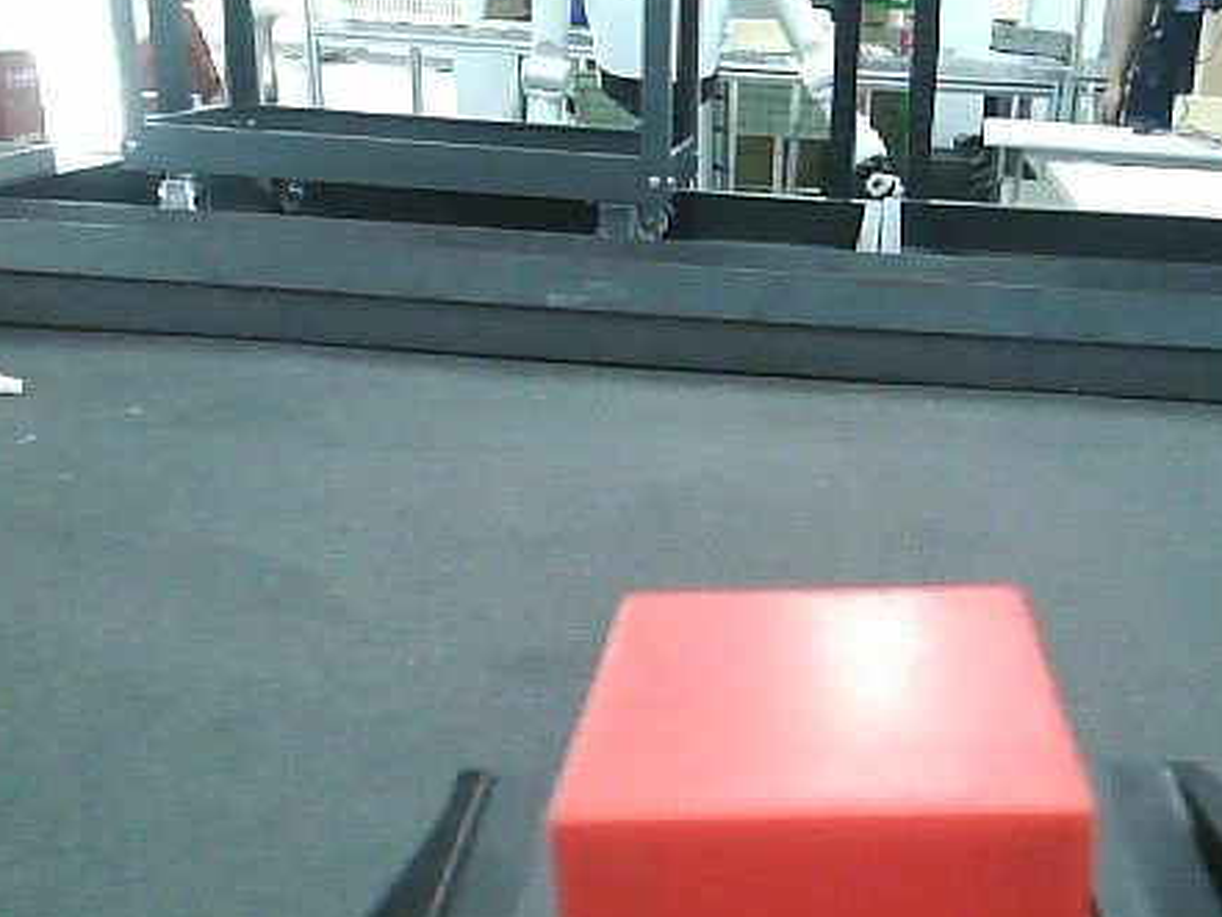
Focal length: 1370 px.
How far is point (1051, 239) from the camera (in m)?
1.77
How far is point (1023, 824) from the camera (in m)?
0.08
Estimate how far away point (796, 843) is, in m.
0.08
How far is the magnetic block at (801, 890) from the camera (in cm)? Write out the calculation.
True size: about 3.3 cm
Edges: (555, 890), (1090, 890)
Apparent size = 1090 - 555 = 535 px
Distance = focal length * true size / apparent size = 1370 * 3.3 / 535 = 8.5 cm
